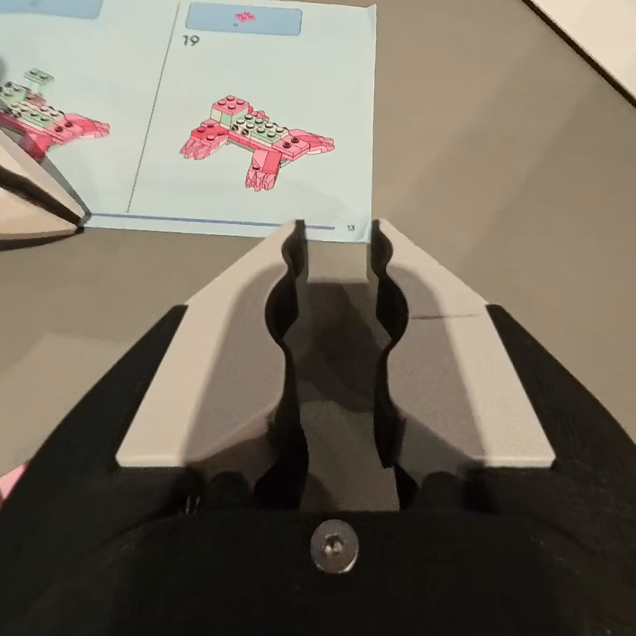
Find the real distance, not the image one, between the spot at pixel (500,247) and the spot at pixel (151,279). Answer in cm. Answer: 13.5 centimeters
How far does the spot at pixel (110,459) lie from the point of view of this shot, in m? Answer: Approximately 0.069 meters.
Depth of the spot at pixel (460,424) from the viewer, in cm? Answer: Roughly 7.1 centimeters from the viewpoint.
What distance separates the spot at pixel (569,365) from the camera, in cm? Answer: Somewhere near 14.8 centimeters.
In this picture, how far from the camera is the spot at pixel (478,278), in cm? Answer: 15.5 centimeters, roughly.
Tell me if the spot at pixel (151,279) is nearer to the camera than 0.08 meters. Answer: no
